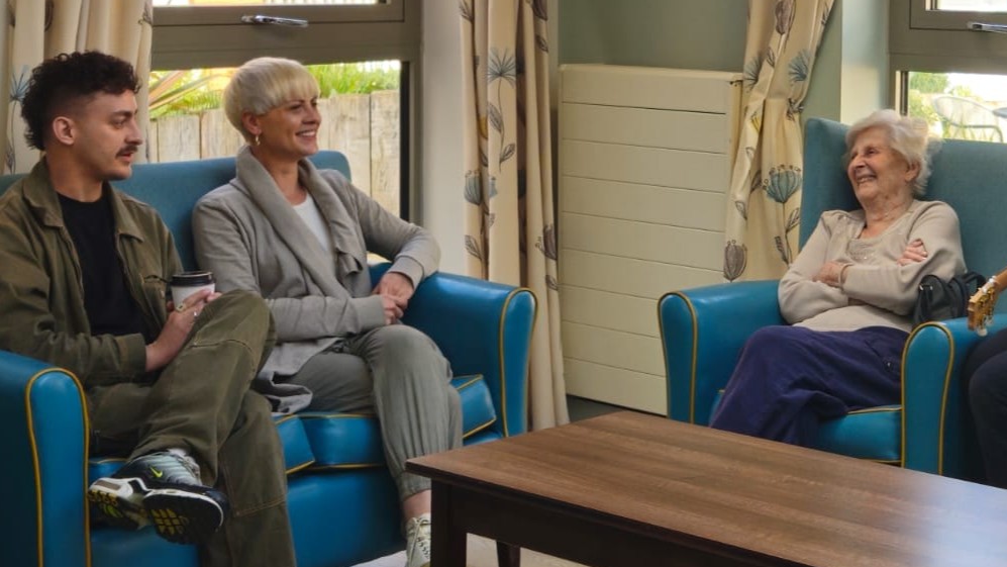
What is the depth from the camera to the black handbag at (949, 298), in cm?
357.6
